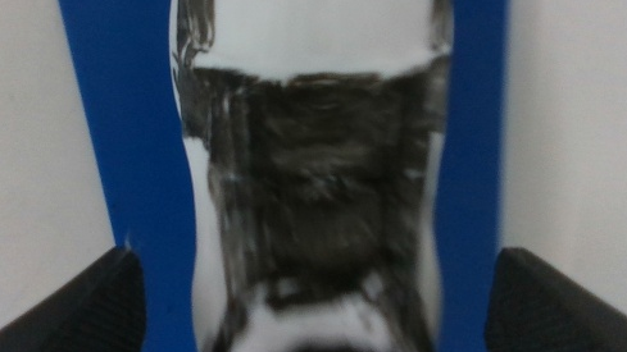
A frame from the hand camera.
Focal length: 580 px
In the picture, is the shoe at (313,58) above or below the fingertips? In the picture, the shoe at (313,58) is above the fingertips.
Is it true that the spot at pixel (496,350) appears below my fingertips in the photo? Yes.
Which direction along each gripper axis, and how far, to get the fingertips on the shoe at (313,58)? The hand-frame displacement from the fingertips to the shoe at (313,58) is 0.2 cm left, 4.9 cm up and 0.4 cm back.
